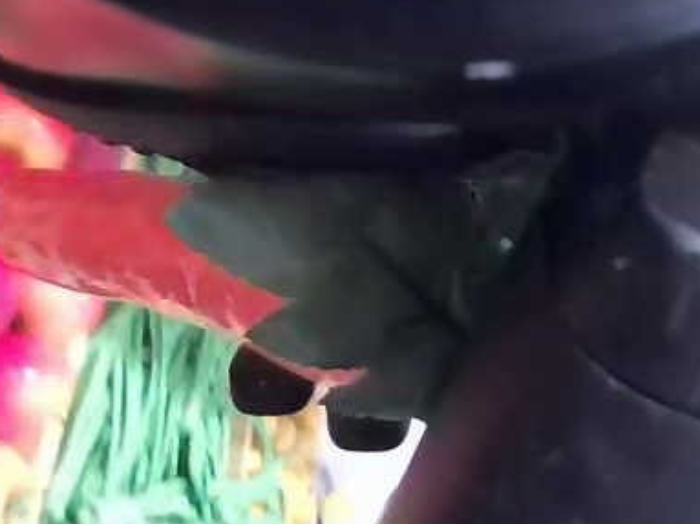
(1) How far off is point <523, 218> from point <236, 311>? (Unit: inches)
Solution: Around 1.7 inches, point to point.
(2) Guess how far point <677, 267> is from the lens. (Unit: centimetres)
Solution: Close to 4.8 centimetres.
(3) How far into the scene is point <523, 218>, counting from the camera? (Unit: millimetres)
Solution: Somewhere near 67 millimetres.
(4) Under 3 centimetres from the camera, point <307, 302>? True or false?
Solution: false
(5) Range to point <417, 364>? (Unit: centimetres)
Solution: I'd estimate 7.5 centimetres.
